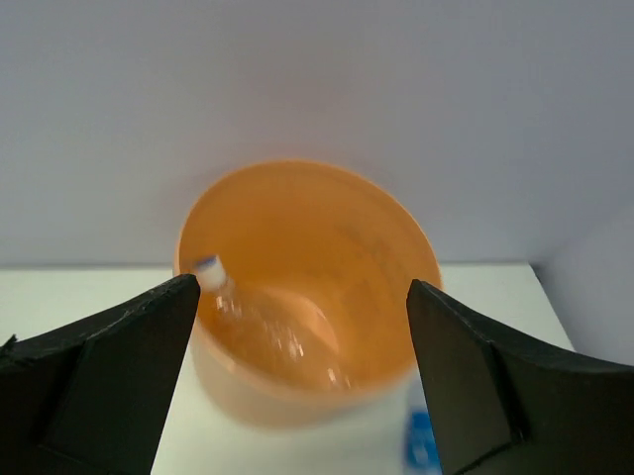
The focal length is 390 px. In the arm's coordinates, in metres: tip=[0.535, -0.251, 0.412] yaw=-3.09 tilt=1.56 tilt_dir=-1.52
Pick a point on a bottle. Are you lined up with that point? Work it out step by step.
Bottle: pixel (421, 454)
Going straight down, the gripper lands at: (220, 456)
Offset right in the picture ~ 0.229 m
Offset up in the picture ~ 0.007 m
Picture right, in the arm's axes = (cos(yaw), sin(yaw)) = (cos(-3.09), sin(-3.09)) = (-0.999, -0.052)
Picture up, in the arm's axes = (-sin(yaw), cos(yaw)) = (0.052, -0.999)
Move = offset right * picture right + offset up * picture up = 0.229 * (-0.999, -0.052) + 0.007 * (0.052, -0.999) = (-0.228, -0.019) m
Target = tip + move = (0.535, -0.251) + (-0.228, -0.019) = (0.307, -0.270) m
Distance to move = sqrt((-0.228)**2 + (-0.019)**2) = 0.229 m
Lined up (within 0.02 m)? 0.229 >= 0.02, so no
